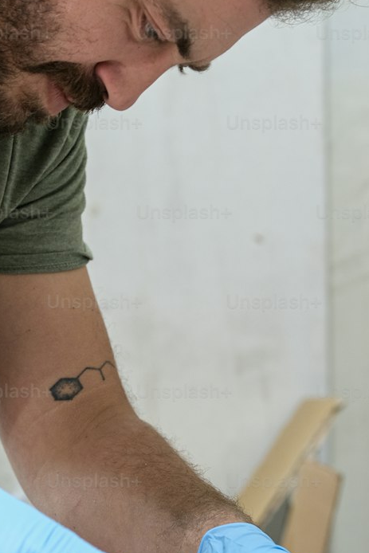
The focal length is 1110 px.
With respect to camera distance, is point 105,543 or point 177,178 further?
point 177,178

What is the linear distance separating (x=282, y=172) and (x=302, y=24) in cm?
34

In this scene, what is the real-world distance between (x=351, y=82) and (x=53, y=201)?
1.34m

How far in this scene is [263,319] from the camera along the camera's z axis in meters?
2.65

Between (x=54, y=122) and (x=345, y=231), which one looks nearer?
(x=54, y=122)

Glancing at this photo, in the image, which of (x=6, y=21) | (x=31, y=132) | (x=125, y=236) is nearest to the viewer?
(x=6, y=21)

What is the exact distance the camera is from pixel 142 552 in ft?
4.73

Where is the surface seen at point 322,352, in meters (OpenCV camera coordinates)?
(0.33, 0.18, 2.72)

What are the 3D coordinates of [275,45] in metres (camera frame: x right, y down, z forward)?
(0.21, -0.54, 2.57)

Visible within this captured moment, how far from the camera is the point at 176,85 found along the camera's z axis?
8.24ft

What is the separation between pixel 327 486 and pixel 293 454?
115 mm

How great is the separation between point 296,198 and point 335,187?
0.15 m

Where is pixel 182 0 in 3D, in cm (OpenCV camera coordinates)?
(0, -31, 124)

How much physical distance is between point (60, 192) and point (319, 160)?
1.17 meters

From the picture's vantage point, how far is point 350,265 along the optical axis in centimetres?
276

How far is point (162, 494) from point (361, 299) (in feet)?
4.71

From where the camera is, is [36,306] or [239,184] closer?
[36,306]

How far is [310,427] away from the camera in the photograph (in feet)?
8.50

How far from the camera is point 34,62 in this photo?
1.34 m

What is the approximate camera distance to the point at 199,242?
257cm

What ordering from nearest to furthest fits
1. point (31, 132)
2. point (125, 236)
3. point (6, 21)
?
point (6, 21) < point (31, 132) < point (125, 236)

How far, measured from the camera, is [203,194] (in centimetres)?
256

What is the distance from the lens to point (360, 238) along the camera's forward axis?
9.01 feet
